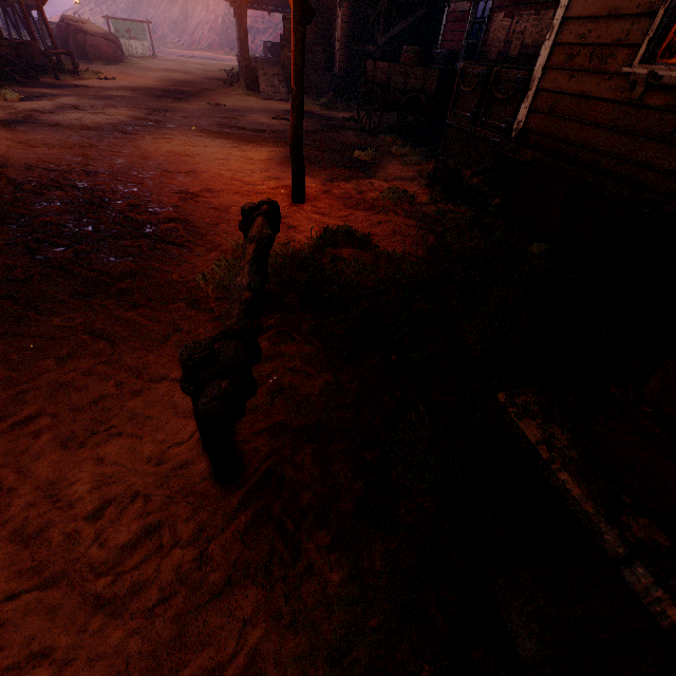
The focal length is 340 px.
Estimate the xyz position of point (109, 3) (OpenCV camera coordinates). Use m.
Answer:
(-41.10, -60.09, 60.75)

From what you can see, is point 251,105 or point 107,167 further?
point 251,105

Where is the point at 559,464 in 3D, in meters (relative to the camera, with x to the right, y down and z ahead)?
(0.62, 0.35, 0.94)

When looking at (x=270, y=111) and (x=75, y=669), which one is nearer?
(x=75, y=669)

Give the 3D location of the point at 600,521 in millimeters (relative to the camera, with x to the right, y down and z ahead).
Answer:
(645, 450, 831)

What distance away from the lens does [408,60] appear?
28.2ft

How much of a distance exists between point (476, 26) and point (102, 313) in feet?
41.2

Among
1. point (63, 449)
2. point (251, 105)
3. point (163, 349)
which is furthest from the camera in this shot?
point (251, 105)

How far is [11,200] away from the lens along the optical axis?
4367 mm

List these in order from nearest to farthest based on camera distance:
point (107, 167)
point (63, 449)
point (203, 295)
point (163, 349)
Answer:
point (63, 449), point (163, 349), point (203, 295), point (107, 167)

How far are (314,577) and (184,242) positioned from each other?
11.8ft

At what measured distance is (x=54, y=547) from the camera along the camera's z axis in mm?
1535

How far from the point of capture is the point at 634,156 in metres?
3.27

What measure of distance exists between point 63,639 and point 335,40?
19327mm

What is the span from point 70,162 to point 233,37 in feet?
192

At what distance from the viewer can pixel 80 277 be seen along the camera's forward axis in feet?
10.4

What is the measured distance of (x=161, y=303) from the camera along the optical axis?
2.97 metres

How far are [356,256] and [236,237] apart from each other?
53.4 inches

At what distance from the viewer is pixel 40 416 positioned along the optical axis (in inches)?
80.0

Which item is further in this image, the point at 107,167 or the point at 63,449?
the point at 107,167

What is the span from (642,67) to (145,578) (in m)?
5.32

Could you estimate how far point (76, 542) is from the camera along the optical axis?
61.1 inches

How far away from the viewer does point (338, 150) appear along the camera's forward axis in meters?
8.02
